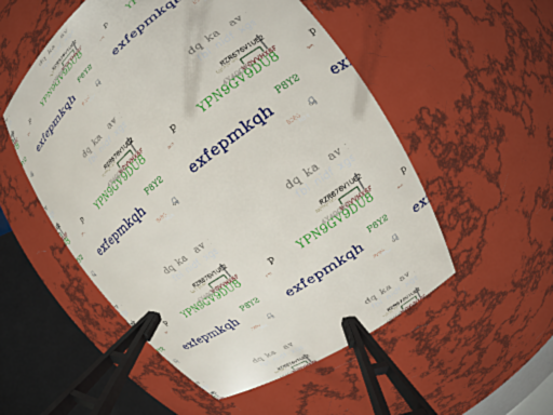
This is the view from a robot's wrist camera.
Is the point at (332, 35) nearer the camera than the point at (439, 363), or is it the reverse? The point at (332, 35)
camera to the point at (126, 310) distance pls 0.147 metres
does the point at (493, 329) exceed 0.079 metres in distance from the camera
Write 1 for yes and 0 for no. 1
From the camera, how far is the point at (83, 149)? 0.121 metres
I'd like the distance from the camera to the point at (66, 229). 0.133 metres
